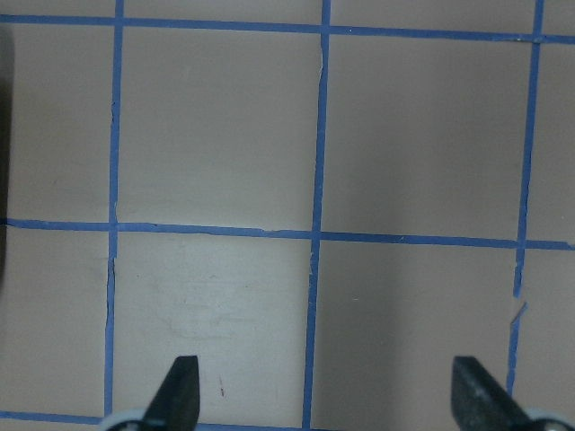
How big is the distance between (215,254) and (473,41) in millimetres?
388

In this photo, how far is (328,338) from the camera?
496 millimetres

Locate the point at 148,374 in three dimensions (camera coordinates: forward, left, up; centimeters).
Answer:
(50.0, 16.9, -19.0)

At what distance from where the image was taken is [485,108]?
1.580 feet

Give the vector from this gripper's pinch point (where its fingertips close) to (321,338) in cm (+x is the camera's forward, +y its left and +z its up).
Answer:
(33.6, -2.5, -8.7)

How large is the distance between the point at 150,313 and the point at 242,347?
11.7cm

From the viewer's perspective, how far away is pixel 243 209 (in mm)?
490

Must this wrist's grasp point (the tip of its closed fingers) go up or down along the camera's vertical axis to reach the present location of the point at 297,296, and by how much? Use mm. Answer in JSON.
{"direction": "down", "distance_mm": 37}

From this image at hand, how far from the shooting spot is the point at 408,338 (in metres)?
0.49

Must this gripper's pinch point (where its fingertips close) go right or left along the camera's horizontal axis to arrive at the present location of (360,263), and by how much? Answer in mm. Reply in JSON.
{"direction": "right", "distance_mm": 71}

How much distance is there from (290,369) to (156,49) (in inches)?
16.04

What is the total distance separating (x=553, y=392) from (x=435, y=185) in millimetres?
287

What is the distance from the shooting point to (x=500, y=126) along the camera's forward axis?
482 mm

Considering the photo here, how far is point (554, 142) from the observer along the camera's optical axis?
482mm

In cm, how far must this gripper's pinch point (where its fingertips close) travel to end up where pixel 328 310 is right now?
34.0

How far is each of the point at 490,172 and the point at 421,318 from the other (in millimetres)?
189

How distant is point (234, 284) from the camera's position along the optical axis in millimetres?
494

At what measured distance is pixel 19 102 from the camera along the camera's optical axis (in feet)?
1.60

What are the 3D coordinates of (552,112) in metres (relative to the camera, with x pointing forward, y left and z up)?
(0.481, -0.305, 0.121)

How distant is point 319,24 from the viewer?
0.48 metres

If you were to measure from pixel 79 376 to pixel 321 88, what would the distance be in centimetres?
44.8

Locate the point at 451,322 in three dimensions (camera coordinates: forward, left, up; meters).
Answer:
(0.493, -0.191, -0.125)
